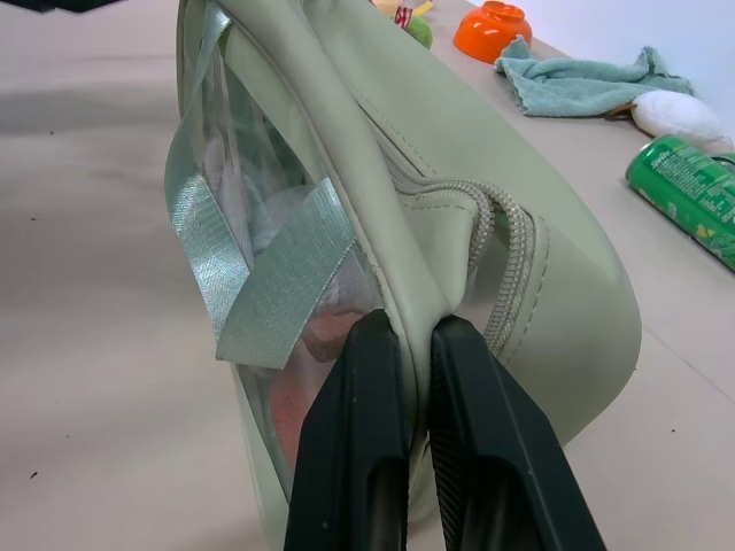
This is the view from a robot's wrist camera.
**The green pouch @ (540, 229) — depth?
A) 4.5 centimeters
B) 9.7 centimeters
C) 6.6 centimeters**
B

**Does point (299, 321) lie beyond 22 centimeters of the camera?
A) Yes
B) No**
B

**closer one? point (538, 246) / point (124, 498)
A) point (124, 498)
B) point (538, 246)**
B

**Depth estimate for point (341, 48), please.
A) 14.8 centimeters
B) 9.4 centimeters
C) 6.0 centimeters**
A

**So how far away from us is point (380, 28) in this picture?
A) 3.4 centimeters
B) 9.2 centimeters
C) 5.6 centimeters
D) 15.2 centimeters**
D

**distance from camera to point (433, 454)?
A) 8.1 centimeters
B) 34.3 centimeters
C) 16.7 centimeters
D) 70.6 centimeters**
A

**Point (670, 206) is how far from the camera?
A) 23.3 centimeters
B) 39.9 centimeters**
B

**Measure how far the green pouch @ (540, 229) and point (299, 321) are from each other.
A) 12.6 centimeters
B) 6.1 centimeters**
B

